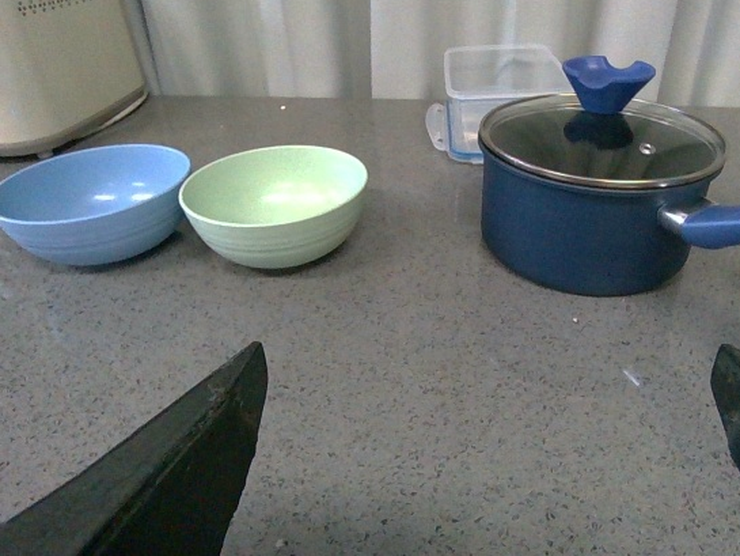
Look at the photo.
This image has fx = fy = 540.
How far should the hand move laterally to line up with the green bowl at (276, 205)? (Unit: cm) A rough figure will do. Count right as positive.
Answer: -14
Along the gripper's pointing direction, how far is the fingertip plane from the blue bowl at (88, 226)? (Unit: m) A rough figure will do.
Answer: 0.23
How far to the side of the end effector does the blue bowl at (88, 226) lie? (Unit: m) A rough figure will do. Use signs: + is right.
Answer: -0.24
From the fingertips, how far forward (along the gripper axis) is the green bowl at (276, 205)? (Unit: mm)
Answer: 325
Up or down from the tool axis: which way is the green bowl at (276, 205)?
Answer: down
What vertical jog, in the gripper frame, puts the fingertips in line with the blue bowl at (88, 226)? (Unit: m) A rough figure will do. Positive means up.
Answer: -0.10
